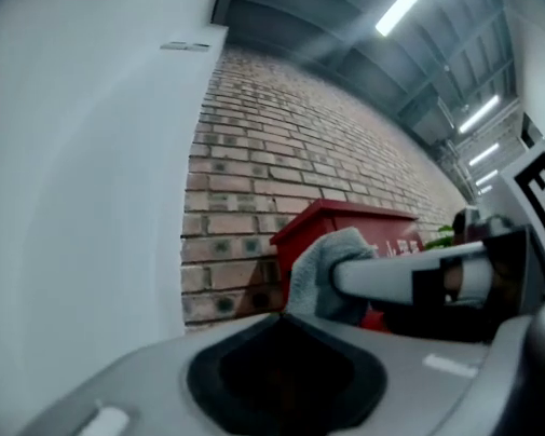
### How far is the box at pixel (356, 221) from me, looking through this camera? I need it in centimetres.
Somewhere near 25 centimetres.

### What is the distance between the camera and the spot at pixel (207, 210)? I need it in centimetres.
The depth is 38 centimetres.

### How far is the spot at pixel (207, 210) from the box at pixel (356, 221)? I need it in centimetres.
Straight line: 32 centimetres.

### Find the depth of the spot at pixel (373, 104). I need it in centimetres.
Roughly 206 centimetres.

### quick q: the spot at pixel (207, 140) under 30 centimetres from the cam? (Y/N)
N

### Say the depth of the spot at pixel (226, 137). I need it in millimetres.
About 513 millimetres.

